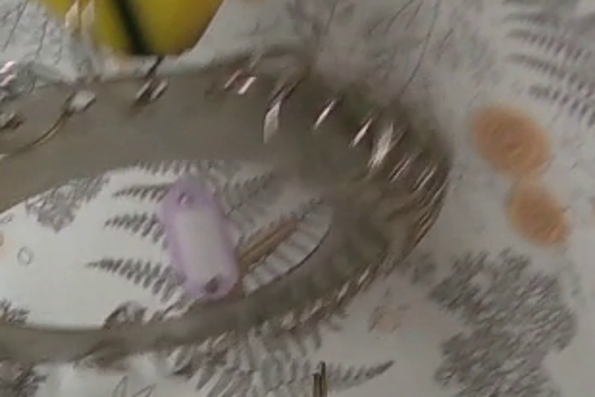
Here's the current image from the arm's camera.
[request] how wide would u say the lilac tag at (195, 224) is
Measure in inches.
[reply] 0.9 inches
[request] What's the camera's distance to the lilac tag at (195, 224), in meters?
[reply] 0.279 meters
